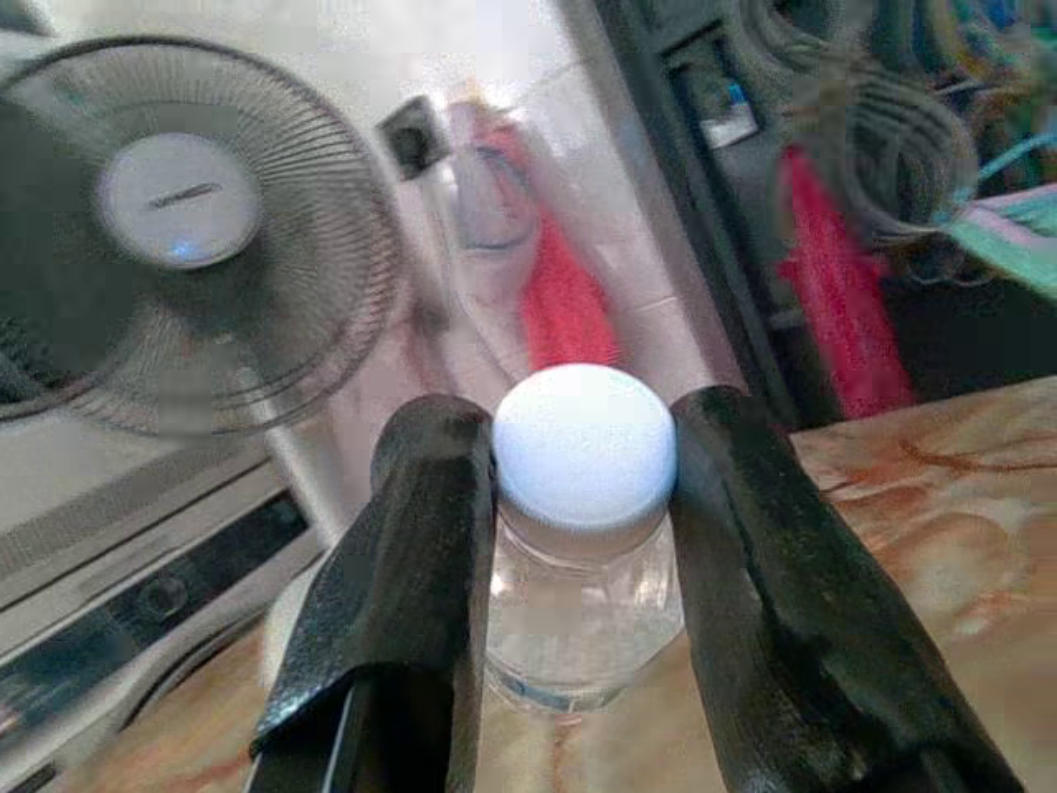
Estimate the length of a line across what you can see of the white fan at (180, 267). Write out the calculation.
Actual size ≈ 33.0 cm
Edges: (146, 433), (226, 50)
Size in pixels = √((226 − 146)² + (433 − 50)²) = 391 px
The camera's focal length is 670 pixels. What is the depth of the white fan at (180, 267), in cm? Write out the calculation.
Depth = focal length × actual size / size in pixels = 670 × 33.0 / 391 = 56.5 cm
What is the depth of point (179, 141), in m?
0.564
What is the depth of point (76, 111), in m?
0.547
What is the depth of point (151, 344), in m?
0.587
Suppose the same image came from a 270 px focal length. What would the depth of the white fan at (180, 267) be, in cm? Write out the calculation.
Depth = focal length × actual size / size in pixels = 270 × 33.0 / 391 = 22.8 cm
